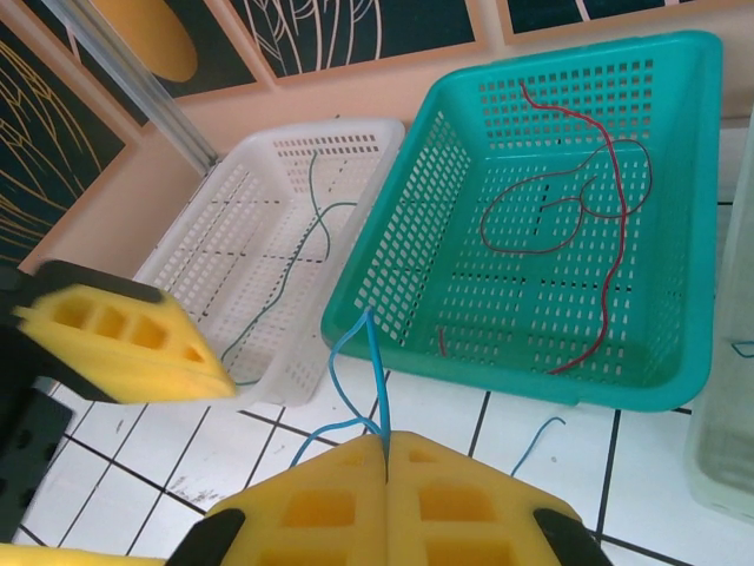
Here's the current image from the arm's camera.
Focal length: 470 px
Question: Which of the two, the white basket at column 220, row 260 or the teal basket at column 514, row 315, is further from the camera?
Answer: the white basket

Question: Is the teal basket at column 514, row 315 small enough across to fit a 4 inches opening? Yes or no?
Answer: no

